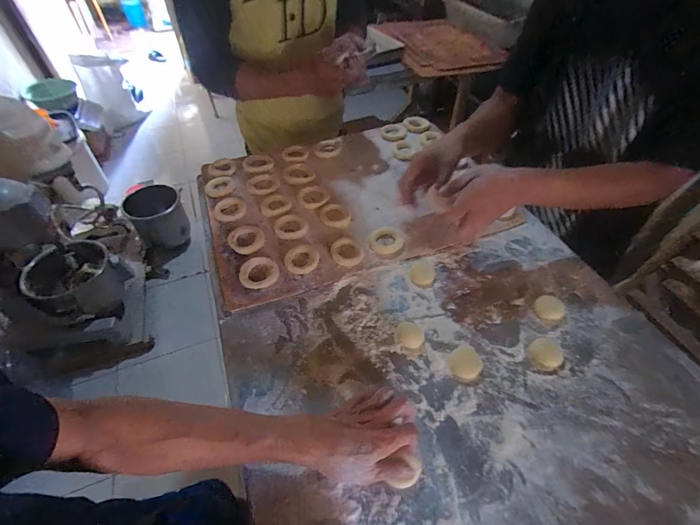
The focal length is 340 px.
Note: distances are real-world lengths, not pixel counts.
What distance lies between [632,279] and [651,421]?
1.228 metres

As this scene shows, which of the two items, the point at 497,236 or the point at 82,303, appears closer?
the point at 497,236

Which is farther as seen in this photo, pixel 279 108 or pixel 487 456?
pixel 279 108

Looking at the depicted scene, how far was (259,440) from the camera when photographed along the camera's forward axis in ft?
1.158

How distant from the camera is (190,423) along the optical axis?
0.355 meters

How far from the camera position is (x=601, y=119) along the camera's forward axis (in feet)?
2.022

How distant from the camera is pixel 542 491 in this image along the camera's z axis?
394mm

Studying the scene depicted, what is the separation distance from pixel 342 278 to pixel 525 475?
1.193 ft

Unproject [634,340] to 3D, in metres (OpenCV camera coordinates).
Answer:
(0.434, 0.118, 0.519)

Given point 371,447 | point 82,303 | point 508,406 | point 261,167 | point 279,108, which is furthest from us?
point 82,303

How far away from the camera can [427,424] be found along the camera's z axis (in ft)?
1.445

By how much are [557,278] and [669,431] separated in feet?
0.815

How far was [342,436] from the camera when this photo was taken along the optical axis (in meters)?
0.370

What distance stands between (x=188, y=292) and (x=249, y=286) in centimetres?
132.8

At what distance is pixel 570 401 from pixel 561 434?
51 mm

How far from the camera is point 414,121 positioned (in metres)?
0.932

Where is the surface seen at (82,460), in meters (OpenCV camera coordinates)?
(-0.260, 0.193, 0.331)

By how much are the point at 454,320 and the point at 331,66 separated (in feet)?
1.954

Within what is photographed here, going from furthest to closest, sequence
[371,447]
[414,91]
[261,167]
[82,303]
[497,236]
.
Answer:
[414,91] > [82,303] > [261,167] > [497,236] > [371,447]

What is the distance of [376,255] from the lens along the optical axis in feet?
2.014

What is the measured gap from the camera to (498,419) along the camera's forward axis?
1.455 feet

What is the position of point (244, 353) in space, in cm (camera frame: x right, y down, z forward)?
(-15.3, 13.2, 49.6)

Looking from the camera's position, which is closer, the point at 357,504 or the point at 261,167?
the point at 357,504
